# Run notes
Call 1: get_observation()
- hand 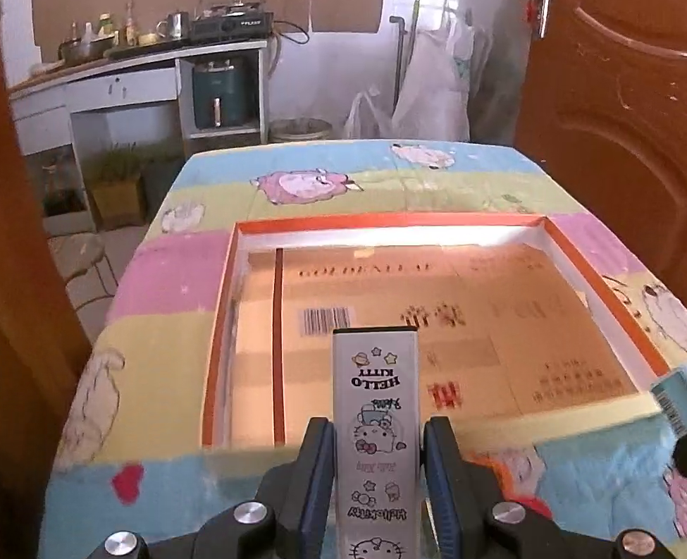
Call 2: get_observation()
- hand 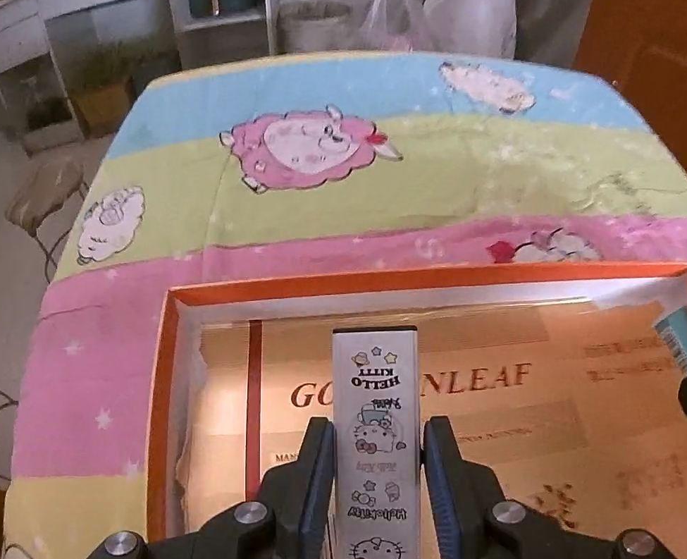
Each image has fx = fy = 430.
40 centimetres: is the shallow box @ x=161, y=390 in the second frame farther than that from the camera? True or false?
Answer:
False.
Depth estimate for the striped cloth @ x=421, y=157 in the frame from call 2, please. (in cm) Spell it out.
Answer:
Thirty centimetres.
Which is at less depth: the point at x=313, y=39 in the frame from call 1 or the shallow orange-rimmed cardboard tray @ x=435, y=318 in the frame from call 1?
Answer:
The shallow orange-rimmed cardboard tray @ x=435, y=318 in the frame from call 1.
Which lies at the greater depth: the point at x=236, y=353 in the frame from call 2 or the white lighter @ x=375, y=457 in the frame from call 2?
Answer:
The point at x=236, y=353 in the frame from call 2.
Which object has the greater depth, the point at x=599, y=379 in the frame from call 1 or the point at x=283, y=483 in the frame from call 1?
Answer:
The point at x=599, y=379 in the frame from call 1.
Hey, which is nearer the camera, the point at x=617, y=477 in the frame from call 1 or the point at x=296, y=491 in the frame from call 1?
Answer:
The point at x=296, y=491 in the frame from call 1.
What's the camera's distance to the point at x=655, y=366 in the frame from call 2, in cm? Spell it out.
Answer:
Nineteen centimetres.
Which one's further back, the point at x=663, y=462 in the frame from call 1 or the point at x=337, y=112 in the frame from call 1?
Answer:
The point at x=337, y=112 in the frame from call 1.
